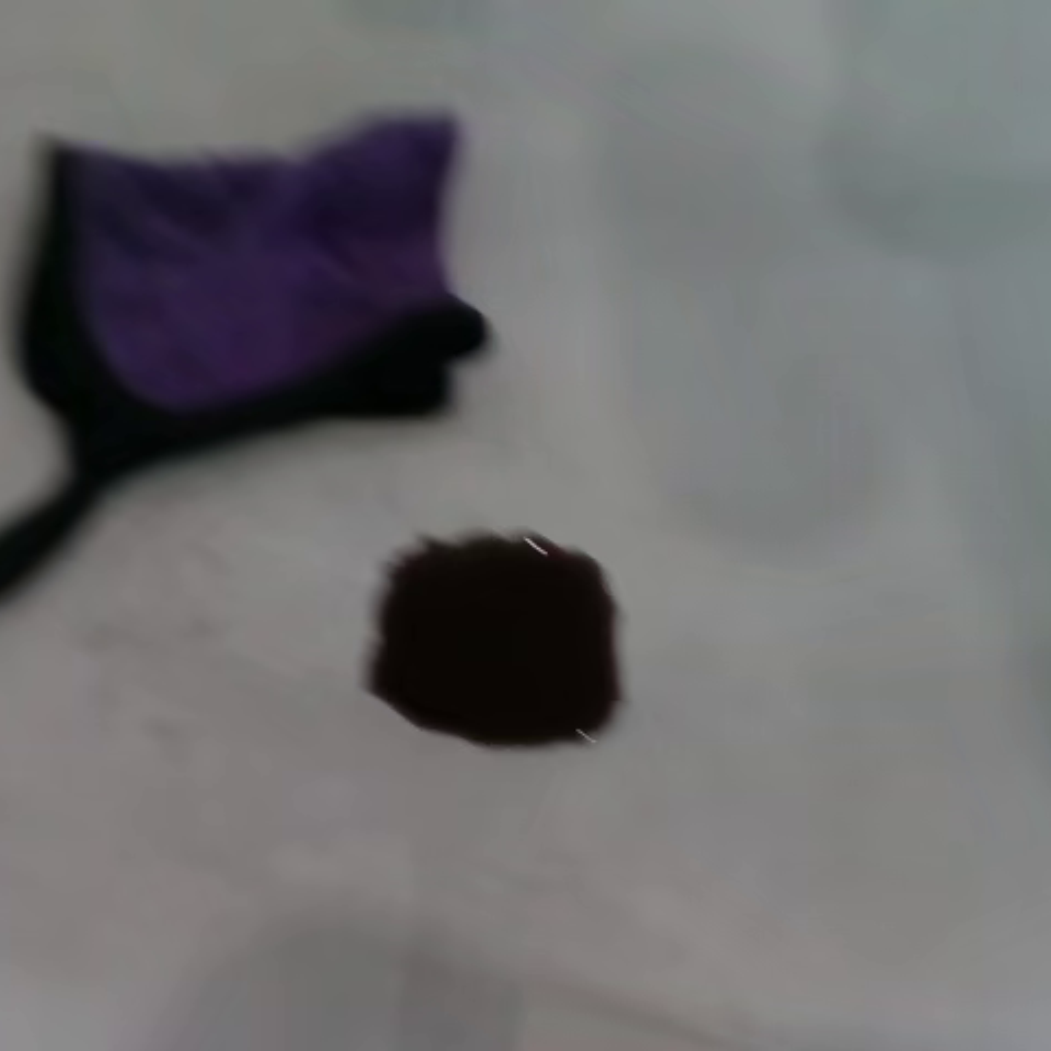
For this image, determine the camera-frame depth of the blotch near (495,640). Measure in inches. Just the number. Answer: 13.4
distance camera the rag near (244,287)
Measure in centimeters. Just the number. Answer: 37.9
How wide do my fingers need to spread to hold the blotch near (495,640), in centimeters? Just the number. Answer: 6.2
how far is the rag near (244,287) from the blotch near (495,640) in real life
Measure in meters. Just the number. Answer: 0.126
